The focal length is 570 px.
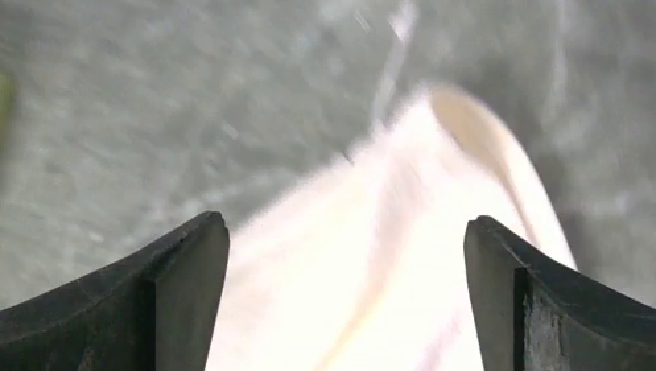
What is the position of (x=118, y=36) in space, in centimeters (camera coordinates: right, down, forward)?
(-15.7, -11.2, 43.6)

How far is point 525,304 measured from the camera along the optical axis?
90 mm

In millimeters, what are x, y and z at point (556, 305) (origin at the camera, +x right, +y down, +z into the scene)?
(33, 18, 82)

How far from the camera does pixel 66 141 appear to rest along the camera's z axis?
0.460 metres

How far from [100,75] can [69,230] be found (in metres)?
0.121

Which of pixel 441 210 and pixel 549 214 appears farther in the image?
pixel 441 210

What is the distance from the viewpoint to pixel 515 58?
0.298 m

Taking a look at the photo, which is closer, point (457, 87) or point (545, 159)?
point (545, 159)

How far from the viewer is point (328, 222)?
1.077 ft

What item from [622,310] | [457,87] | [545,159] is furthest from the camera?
[457,87]

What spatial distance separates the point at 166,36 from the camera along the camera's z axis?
413 millimetres

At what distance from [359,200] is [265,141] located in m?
0.088

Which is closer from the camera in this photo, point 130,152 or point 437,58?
point 437,58

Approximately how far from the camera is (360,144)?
0.340 m

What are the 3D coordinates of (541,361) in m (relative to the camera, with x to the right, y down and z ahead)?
(0.031, 0.026, 0.082)

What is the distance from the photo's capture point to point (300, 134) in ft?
1.182

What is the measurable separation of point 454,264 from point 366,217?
0.176 feet

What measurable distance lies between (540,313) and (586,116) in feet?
0.749

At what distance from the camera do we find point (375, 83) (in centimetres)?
33.6

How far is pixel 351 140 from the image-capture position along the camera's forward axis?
1.126 ft

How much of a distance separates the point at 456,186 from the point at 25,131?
1.219 feet

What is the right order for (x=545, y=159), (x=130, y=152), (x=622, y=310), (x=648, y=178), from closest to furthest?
(x=622, y=310), (x=648, y=178), (x=545, y=159), (x=130, y=152)

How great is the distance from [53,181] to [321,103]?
24.5 centimetres
